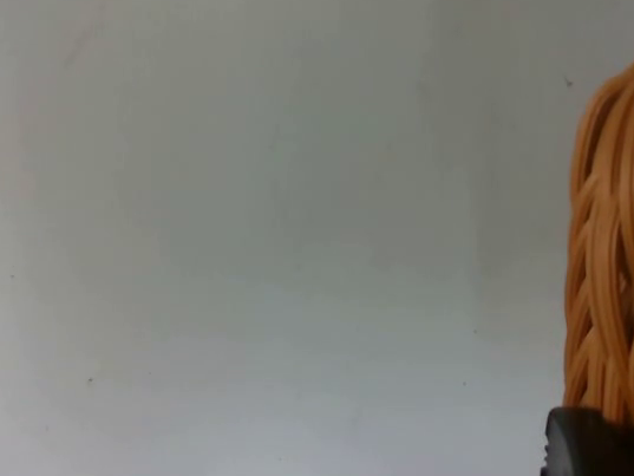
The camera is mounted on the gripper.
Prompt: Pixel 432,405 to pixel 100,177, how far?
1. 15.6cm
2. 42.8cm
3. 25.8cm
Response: 1.

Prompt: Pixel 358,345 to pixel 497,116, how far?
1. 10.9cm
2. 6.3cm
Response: 1.

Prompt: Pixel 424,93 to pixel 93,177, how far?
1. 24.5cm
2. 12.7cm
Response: 2.

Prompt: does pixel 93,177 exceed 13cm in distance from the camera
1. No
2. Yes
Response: 2.

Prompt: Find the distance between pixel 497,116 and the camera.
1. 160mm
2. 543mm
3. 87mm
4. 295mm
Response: 4.

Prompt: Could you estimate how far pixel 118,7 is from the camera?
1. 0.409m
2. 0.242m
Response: 2.

